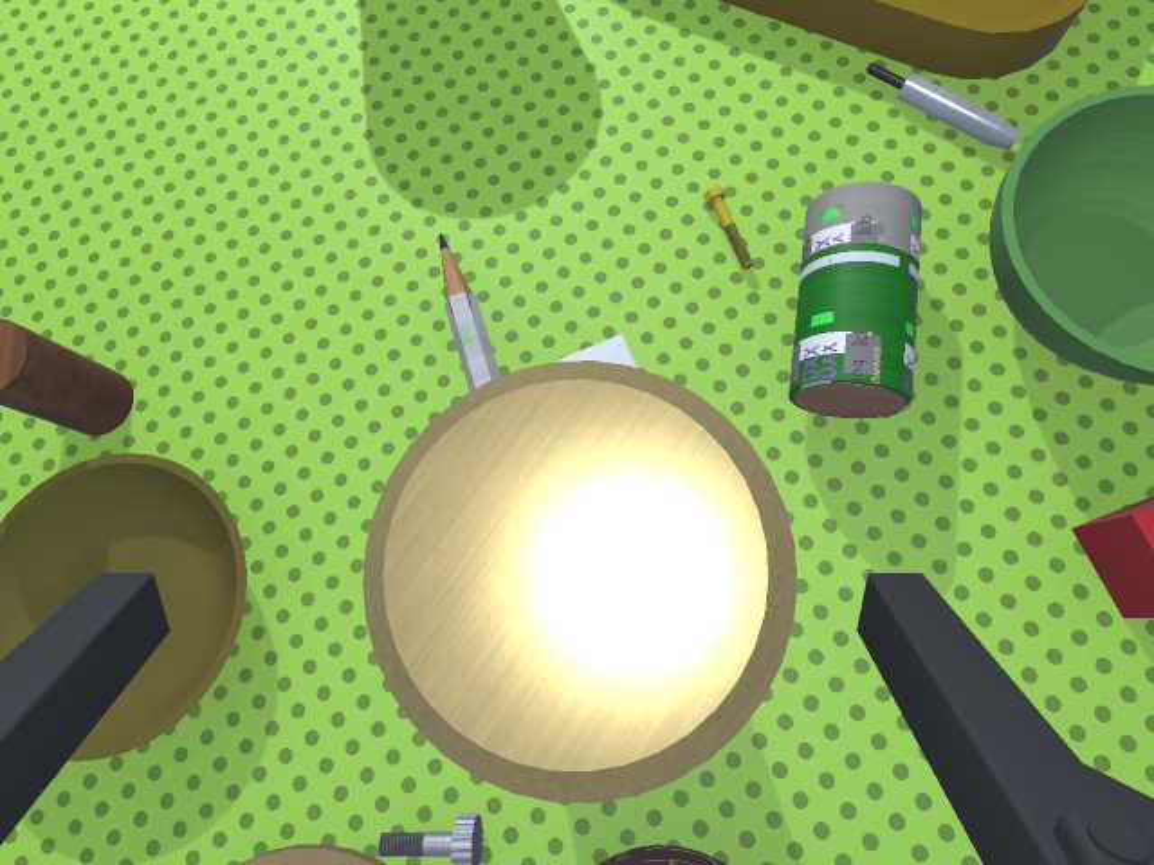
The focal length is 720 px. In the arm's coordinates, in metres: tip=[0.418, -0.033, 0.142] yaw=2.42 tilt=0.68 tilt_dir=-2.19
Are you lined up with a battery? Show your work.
Battery: pixel (857, 301)
Spot straight below the gripper: (575, 613)
Error right in the image ~ 0.079 m
Error up in the image ~ 0.081 m
Image right, in the arm's axes = (cos(yaw), sin(yaw)) = (cos(2.42), sin(2.42)) = (-0.751, 0.661)
Image up, in the arm's axes = (-sin(yaw), cos(yaw)) = (-0.661, -0.751)
Move = error right * image right + error up * image up = 0.079 * (-0.751, 0.661) + 0.081 * (-0.661, -0.751) = (-0.113, -0.009) m
New position = tip + move = (0.418, -0.033) + (-0.113, -0.009) = (0.305, -0.042) m
Length of the move = sqrt((-0.113)**2 + (-0.009)**2) = 0.113 m
Lined up (within 0.02 m)? 0.113 >= 0.02, so no
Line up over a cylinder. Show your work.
Cylinder: pixel (60, 382)
Spot straight below the gripper: (575, 613)
Error right in the image ~ -0.151 m
Error up in the image ~ 0.066 m
Image right, in the arm's axes = (cos(yaw), sin(yaw)) = (cos(2.42), sin(2.42)) = (-0.751, 0.661)
Image up, in the arm's axes = (-sin(yaw), cos(yaw)) = (-0.661, -0.751)
Move = error right * image right + error up * image up = -0.151 * (-0.751, 0.661) + 0.066 * (-0.661, -0.751) = (0.070, -0.149) m
New position = tip + move = (0.418, -0.033) + (0.070, -0.149) = (0.488, -0.182) m
Length of the move = sqrt(0.070**2 + (-0.149)**2) = 0.165 m
Lined up already (within 0.02 m)? 0.165 >= 0.02, so no
